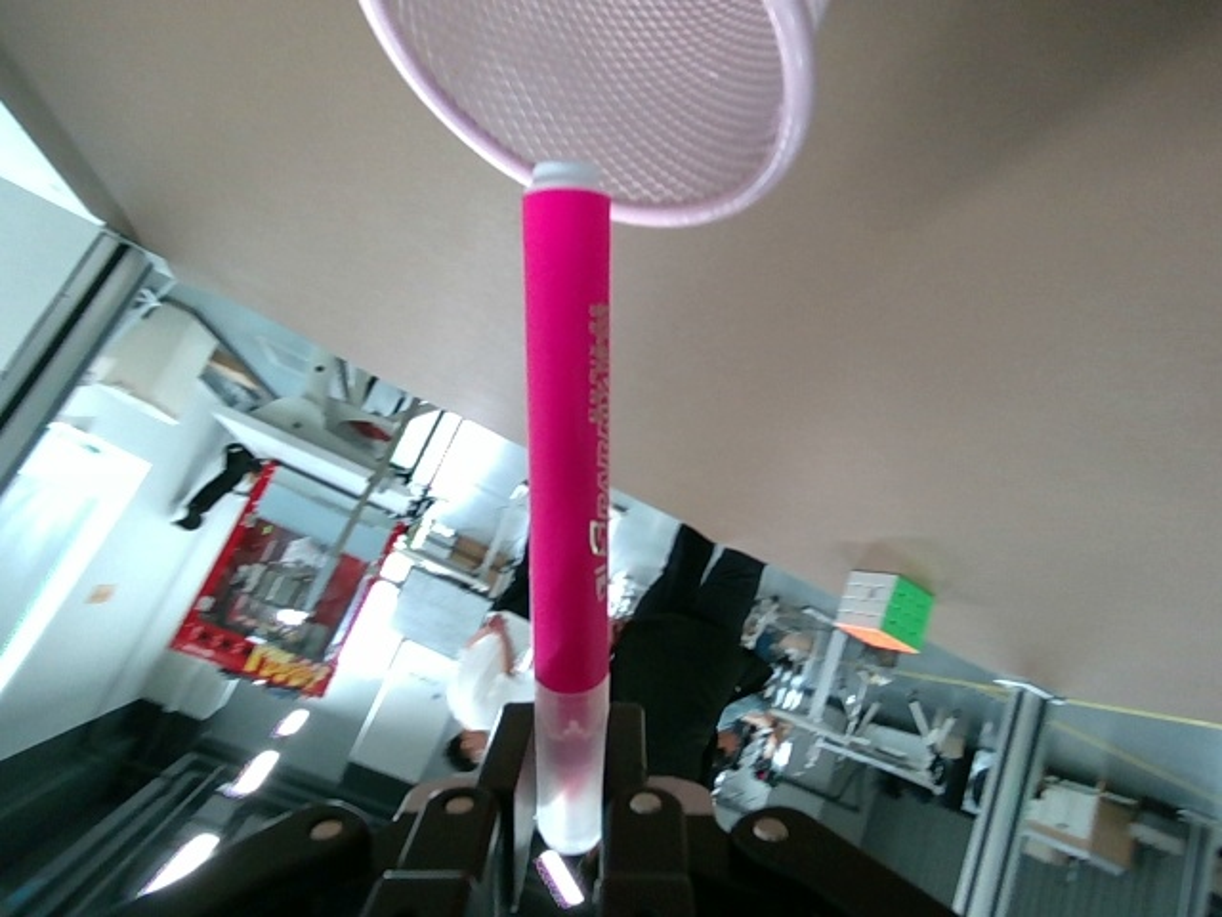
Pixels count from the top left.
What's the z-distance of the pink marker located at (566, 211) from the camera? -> Roughly 4.7 in from the viewpoint.
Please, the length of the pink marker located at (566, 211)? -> I'd put the pink marker located at (566, 211) at 5.2 in.
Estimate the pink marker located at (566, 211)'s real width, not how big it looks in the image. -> My estimate is 0.5 in.
